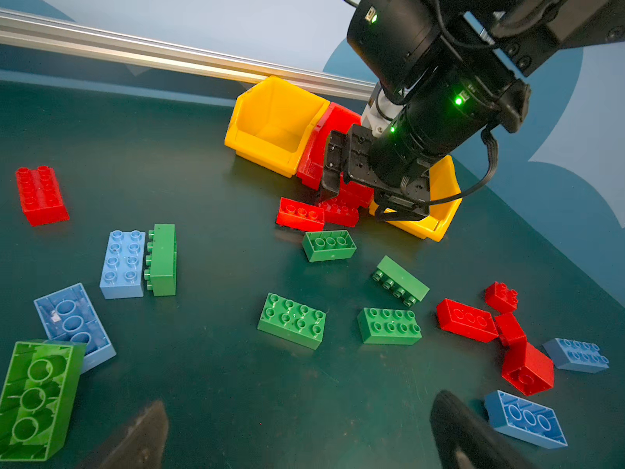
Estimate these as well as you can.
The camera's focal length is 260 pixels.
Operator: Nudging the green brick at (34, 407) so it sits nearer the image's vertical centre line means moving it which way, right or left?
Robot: Right.
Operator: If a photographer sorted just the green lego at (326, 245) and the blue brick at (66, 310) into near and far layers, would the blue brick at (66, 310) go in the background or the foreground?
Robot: The foreground.
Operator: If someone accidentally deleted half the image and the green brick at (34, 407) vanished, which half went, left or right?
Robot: Left.
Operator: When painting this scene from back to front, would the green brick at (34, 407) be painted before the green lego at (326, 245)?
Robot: No.
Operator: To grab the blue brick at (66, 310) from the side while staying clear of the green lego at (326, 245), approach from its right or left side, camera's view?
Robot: Left.
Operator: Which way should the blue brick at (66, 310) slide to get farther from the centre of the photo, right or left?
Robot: Left.
